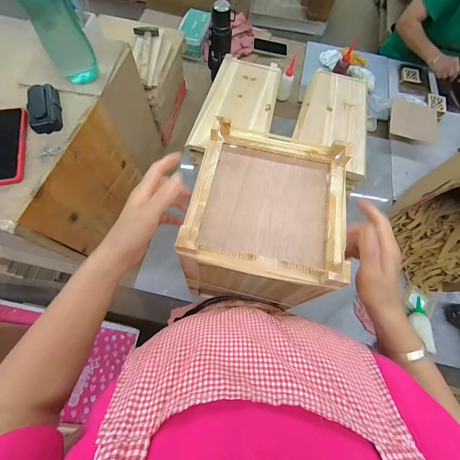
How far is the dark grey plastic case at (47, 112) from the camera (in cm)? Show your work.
Edge pixels: (45, 84), (45, 134)
Actual size across the line of sight ≈ 9.7 cm
Size in the image = 134 − 84 = 50 px
Focal length ≈ 220 px
Depth = focal length × actual size / size in the image = 220 × 9.7 / 50 = 42.7 cm
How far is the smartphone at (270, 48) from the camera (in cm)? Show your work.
Edge pixels: (253, 44), (287, 51)
Actual size across the line of sight ≈ 16.6 cm
Size in the image = √((287 − 253)² + (51 − 44)²) = 35 px
Depth = focal length × actual size / size in the image = 220 × 16.6 / 35 = 104.3 cm
